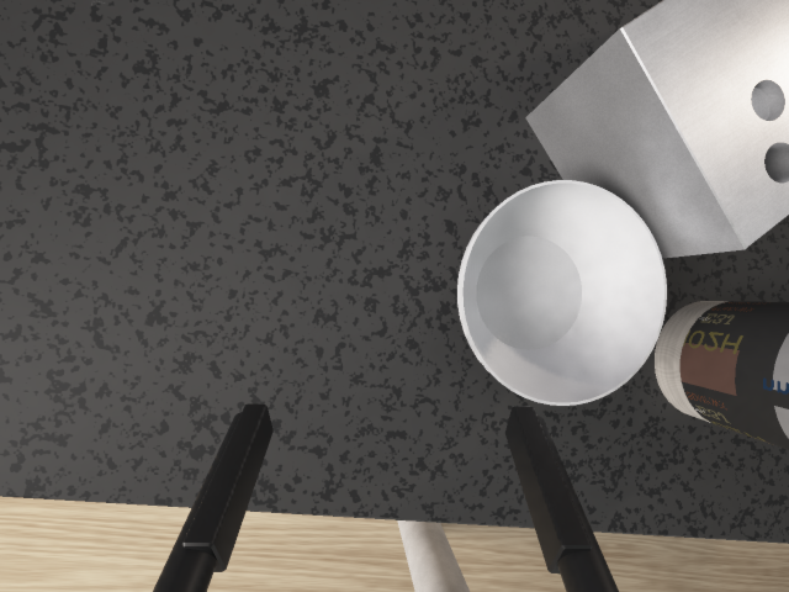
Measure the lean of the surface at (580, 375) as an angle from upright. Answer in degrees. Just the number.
29

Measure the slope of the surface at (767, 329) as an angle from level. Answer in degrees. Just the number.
90

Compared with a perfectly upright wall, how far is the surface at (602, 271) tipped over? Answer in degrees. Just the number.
40

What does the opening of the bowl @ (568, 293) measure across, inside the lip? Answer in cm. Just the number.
9

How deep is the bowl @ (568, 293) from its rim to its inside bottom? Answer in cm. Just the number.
3

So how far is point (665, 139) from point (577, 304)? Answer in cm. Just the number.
8

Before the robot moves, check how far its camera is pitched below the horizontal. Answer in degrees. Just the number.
81

